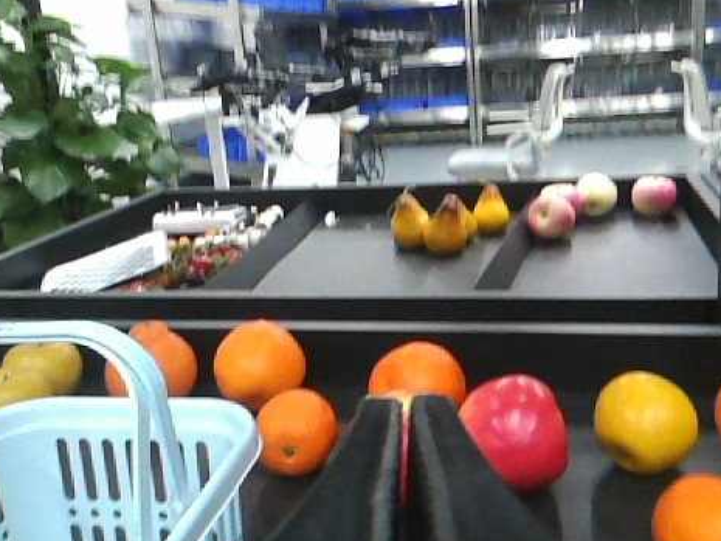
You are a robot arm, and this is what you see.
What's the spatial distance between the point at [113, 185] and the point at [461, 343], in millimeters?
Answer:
1910 millimeters
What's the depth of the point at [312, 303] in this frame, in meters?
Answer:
0.953 meters
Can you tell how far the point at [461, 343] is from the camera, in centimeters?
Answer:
80.8 centimeters
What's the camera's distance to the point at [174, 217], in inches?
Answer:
59.7 inches
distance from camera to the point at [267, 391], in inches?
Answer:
30.6 inches
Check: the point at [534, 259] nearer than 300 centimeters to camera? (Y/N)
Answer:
Y
